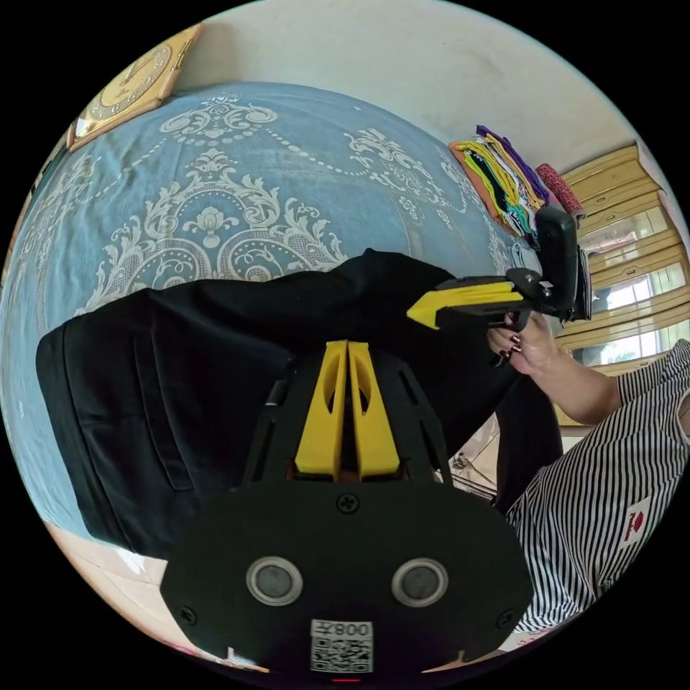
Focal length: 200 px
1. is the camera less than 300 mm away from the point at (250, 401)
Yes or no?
Yes
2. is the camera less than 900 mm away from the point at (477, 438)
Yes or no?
No
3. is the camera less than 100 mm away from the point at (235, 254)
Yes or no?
No
